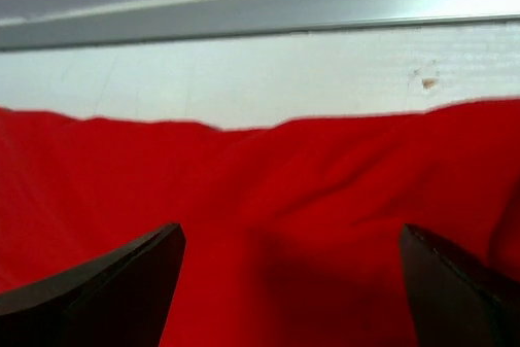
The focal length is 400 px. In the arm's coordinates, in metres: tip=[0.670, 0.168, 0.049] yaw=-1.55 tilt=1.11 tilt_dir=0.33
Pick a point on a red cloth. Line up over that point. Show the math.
Red cloth: pixel (288, 334)
Going straight down, the gripper lands at: (311, 234)
Gap right in the picture ≈ -0.013 m
Gap up in the picture ≈ -0.041 m
Picture right, in the arm's axes = (cos(yaw), sin(yaw)) = (cos(-1.55), sin(-1.55)) = (0.021, -1.000)
Picture up, in the arm's axes = (-sin(yaw), cos(yaw)) = (1.000, 0.021)
Move = gap right × picture right + gap up × picture up = -0.013 × (0.021, -1.000) + (-0.041) × (1.000, 0.021) = (-0.041, 0.012) m
New position = tip + move = (0.670, 0.168) + (-0.041, 0.012) = (0.629, 0.180) m
Distance to move = √((-0.041)² + 0.012²) = 0.043 m
Lined up to begin with (within 0.02 m)? 0.043 ≥ 0.02, so no
